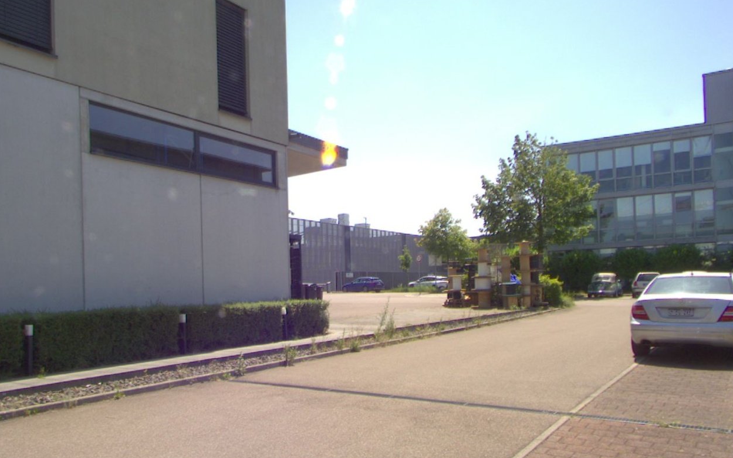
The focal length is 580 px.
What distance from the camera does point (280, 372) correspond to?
31.6 feet

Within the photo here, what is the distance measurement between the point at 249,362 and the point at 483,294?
18341 mm

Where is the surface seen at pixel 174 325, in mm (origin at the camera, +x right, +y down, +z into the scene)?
(-3507, 1673, 10095)

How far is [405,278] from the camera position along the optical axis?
6623cm

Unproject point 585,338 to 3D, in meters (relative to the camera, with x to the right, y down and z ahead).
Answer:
(5.27, 2.59, 14.50)

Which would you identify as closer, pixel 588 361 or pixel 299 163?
pixel 588 361

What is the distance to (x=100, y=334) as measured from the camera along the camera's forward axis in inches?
349

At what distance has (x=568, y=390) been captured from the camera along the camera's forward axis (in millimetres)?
7709

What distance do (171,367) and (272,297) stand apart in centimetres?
560

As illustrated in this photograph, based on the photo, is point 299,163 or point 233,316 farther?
point 299,163

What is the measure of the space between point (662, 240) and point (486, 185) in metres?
14.4

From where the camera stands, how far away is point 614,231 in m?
45.7

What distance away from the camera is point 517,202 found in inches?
1452

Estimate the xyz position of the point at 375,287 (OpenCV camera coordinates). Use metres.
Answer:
(0.78, 5.36, 54.36)

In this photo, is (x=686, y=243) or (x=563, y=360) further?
(x=686, y=243)

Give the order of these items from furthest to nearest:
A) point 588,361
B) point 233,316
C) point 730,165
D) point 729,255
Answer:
point 730,165, point 729,255, point 233,316, point 588,361

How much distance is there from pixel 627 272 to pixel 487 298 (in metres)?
19.3

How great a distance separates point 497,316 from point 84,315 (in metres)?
15.8

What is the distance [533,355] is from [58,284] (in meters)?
8.94

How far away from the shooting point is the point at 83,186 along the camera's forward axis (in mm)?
10150

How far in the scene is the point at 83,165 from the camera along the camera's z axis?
33.4 feet

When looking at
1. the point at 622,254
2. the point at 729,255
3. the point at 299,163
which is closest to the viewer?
the point at 299,163

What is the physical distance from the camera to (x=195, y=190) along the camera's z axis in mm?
12489
